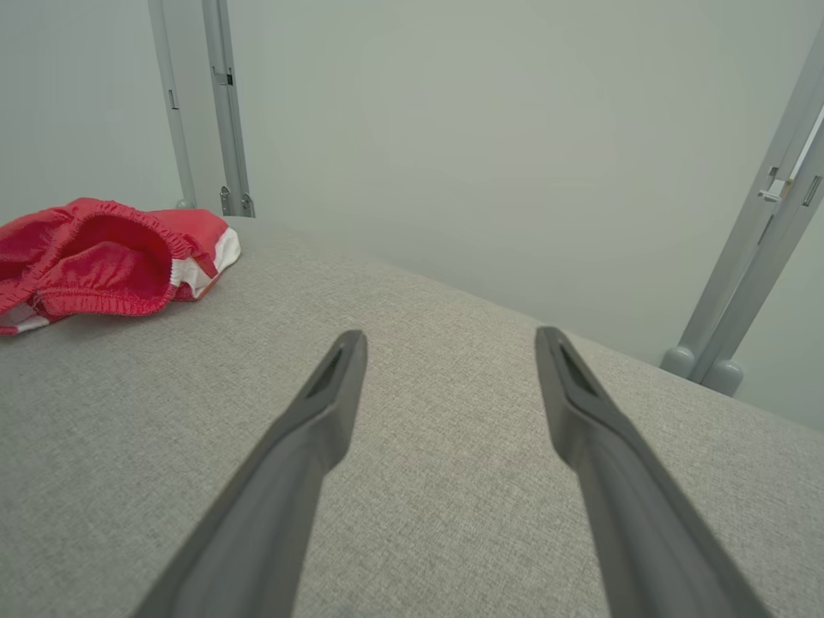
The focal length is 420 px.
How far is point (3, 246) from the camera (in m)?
0.285
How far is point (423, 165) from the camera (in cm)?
72.7
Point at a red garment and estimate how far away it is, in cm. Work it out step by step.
Position in the image: (94, 256)
Edge pixels: (84, 198), (101, 313)
Apparent span = √((101 - 84)² + (313 - 198)²) = 116 px
Actual span ≈ 8.3 cm
Distance from the camera = focal length · actual span / apparent span = 420 · 8.3 / 116 = 30.1 cm
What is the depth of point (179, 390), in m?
0.259
